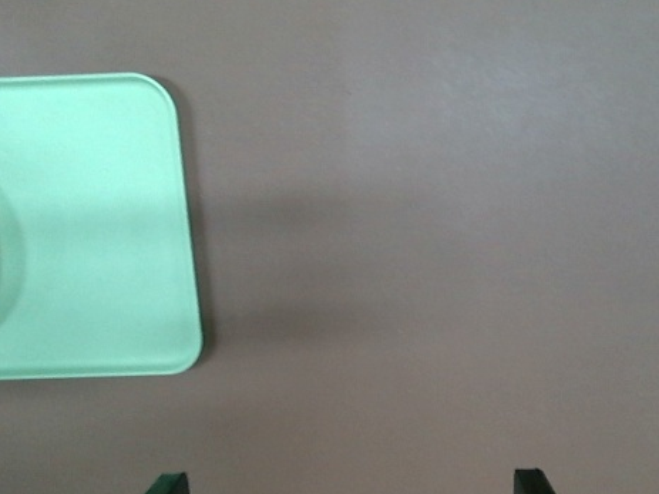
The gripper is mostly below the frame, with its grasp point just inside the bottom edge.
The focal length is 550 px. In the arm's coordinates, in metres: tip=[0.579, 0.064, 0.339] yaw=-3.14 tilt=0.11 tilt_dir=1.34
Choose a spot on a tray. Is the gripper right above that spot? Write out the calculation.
Tray: at (67, 165)
Going straight down, the gripper lands at: (382, 262)
Gap right in the image: about -0.271 m
Gap up in the image: about 0.090 m
Image right, in the arm's axes = (cos(yaw), sin(yaw)) = (cos(-3.14), sin(-3.14)) = (-1.000, -0.002)
Image up, in the arm's axes = (-sin(yaw), cos(yaw)) = (0.002, -1.000)
Move = gap right * image right + gap up * image up = -0.271 * (-1.000, -0.002) + 0.090 * (0.002, -1.000) = (0.271, -0.089) m
Goal = tip + move = (0.579, 0.064) + (0.271, -0.089) = (0.850, -0.025) m
Length of the move = sqrt(0.271^2 + (-0.089)^2) = 0.285 m
Lined up (within 0.02 m)? 0.285 >= 0.02, so no
